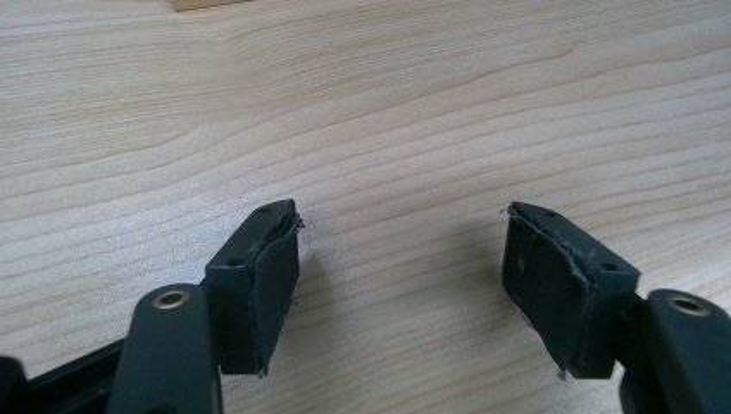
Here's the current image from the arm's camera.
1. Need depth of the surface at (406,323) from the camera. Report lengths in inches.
about 4.2 in
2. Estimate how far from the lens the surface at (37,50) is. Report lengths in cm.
about 15.7 cm
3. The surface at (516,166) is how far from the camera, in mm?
about 131 mm
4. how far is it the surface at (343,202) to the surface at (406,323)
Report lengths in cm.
about 4.3 cm
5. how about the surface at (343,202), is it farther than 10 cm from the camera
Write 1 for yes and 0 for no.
1
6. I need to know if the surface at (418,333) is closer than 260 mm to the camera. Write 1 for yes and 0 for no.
1
